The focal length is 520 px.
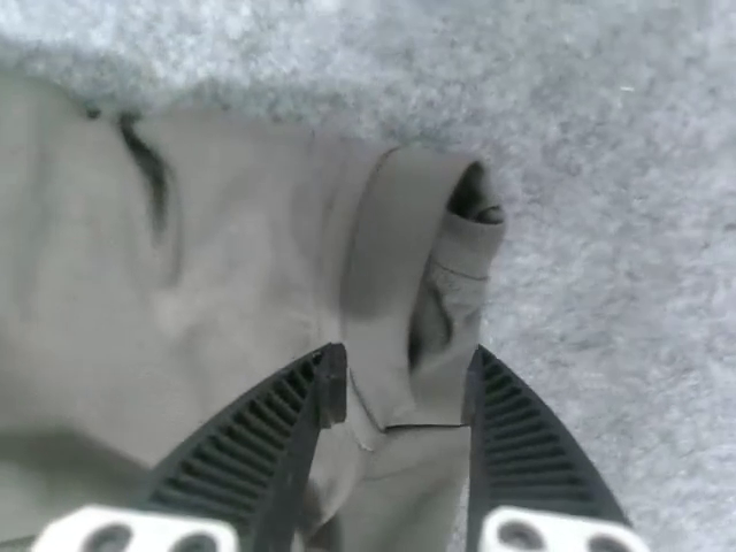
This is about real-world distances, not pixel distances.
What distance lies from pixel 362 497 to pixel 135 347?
0.09m

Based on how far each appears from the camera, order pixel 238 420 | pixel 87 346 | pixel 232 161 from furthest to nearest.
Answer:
pixel 87 346, pixel 232 161, pixel 238 420

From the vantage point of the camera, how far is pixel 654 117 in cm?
14.8

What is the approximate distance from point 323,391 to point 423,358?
0.04 meters

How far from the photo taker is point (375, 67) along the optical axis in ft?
0.48

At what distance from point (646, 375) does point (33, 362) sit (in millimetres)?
195

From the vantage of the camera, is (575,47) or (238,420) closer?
(238,420)

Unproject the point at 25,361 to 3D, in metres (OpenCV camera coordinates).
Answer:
(-0.110, 0.027, 0.162)

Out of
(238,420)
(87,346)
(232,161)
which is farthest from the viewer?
(87,346)

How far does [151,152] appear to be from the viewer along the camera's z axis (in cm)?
14.4

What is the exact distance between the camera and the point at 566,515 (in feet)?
0.25

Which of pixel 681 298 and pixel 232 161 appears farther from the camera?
pixel 681 298

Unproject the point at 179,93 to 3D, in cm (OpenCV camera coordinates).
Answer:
(-5.9, -5.4, 15.3)

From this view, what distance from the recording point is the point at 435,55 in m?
0.15

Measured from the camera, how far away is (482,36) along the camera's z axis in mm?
144

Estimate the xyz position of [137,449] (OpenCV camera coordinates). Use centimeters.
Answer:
(-8.0, 5.7, 17.2)

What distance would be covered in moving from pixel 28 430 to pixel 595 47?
20.9 centimetres

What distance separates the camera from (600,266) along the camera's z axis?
6.35 inches

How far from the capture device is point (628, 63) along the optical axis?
14.4 centimetres

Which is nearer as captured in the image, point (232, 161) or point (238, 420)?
point (238, 420)

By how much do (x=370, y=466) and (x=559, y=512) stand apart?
0.10 metres

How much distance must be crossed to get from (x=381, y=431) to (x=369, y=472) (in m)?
0.02

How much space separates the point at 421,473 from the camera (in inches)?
6.78
